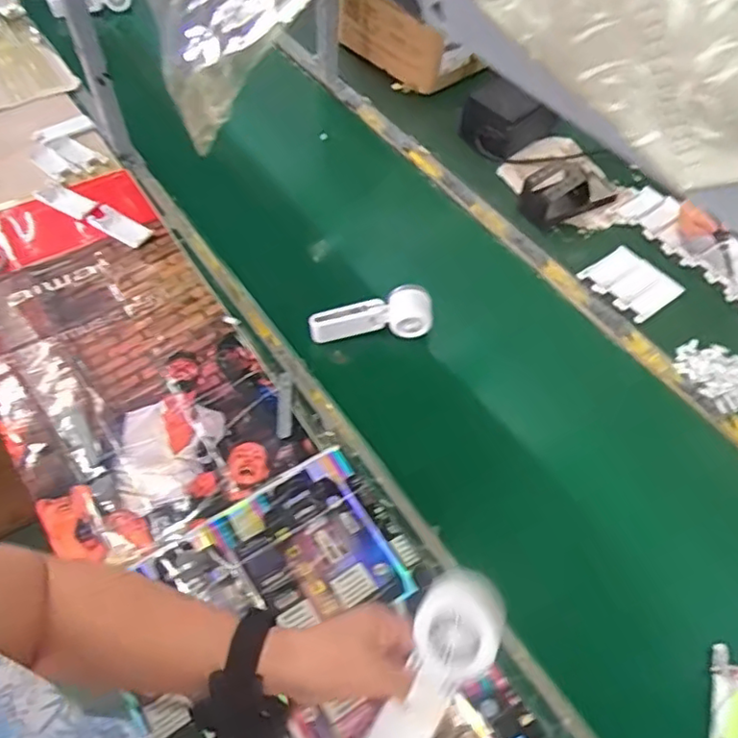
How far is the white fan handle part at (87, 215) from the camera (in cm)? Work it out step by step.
Edges: (44, 188), (147, 240)
Real span ≈ 18.1 cm
Span in pixels = √((147 − 44)² + (240 − 188)²) = 115 px
Focal length ≈ 620 px
Distance = focal length × real span / span in pixels = 620 × 18.1 / 115 = 97.6 cm
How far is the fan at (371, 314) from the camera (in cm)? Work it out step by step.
Edges: (308, 318), (433, 312)
Real span ≈ 17.6 cm
Span in pixels = √((433 − 308)² + (318 − 312)²) = 125 px
Distance = focal length × real span / span in pixels = 620 × 17.6 / 125 = 87.3 cm
